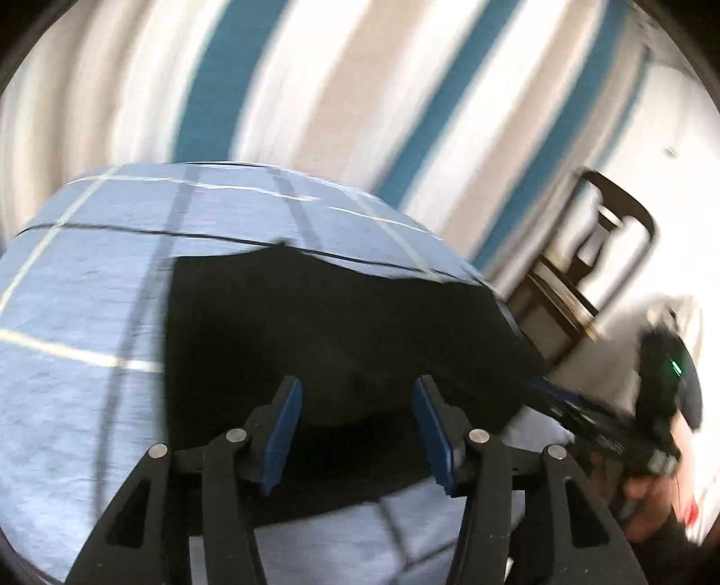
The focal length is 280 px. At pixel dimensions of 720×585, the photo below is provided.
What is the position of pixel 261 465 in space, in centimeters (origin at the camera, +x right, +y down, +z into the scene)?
(-2.7, 4.7, 6.6)

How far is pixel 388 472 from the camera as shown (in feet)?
0.481

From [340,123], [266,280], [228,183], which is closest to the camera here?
[266,280]

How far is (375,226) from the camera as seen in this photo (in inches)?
17.12

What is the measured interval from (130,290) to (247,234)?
14.4 cm

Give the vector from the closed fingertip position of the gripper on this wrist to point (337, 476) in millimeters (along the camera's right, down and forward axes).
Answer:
(-11, 64, 4)

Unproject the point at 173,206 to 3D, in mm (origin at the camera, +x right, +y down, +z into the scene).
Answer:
(-216, -111, 260)

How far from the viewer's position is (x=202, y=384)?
0.139 meters

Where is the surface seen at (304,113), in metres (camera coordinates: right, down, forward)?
(-0.104, -0.370, 0.449)

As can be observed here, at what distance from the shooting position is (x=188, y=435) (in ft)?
0.374

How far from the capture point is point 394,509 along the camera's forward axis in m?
0.130

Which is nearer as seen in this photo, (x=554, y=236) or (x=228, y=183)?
(x=228, y=183)

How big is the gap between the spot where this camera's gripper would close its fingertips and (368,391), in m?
0.065

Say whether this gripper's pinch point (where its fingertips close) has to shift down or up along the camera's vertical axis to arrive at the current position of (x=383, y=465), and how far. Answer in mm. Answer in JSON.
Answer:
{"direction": "down", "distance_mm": 66}

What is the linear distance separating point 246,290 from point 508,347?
305 millimetres

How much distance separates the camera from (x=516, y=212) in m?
0.718

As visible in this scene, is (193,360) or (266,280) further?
(266,280)

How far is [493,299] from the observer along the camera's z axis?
410mm

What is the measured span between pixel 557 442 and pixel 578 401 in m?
0.068

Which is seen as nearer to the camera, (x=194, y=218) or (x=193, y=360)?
(x=193, y=360)

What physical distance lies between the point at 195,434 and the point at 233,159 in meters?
0.494

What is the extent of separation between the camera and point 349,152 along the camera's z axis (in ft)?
1.710

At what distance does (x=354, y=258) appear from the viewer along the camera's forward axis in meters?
0.327

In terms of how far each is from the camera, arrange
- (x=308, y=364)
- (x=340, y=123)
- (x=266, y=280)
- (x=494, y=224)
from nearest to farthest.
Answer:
(x=308, y=364), (x=266, y=280), (x=340, y=123), (x=494, y=224)

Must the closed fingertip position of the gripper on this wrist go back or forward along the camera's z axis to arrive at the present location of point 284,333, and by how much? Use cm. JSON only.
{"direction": "forward", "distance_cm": 6.6}

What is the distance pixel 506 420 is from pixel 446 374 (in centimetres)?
7.4

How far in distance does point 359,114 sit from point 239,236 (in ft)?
1.241
